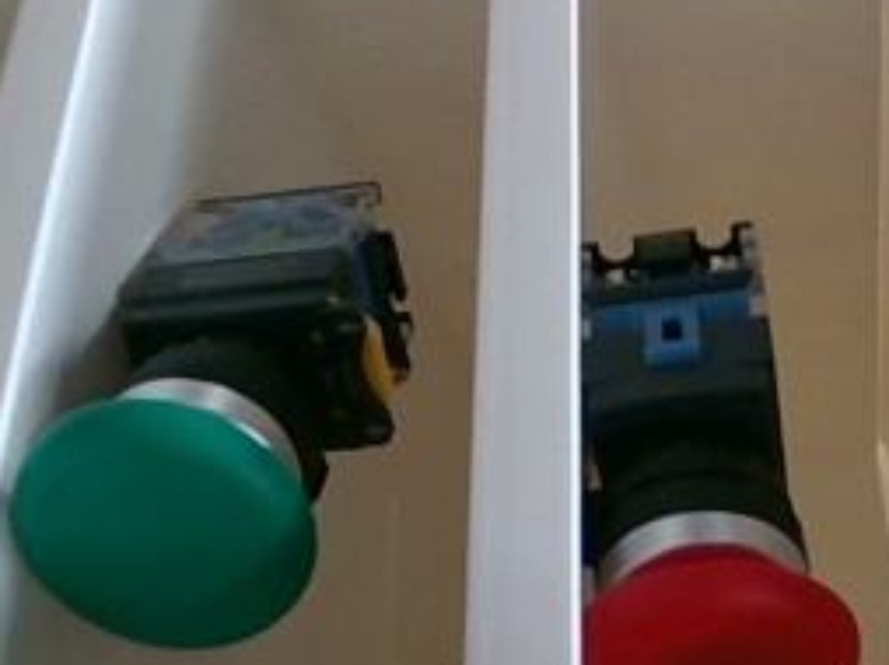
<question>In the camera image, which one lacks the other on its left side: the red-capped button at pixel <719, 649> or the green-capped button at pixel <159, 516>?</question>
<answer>the green-capped button</answer>
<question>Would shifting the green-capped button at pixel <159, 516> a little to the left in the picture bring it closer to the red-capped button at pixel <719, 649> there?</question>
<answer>no</answer>
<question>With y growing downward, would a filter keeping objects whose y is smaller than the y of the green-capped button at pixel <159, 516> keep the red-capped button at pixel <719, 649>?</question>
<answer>no</answer>
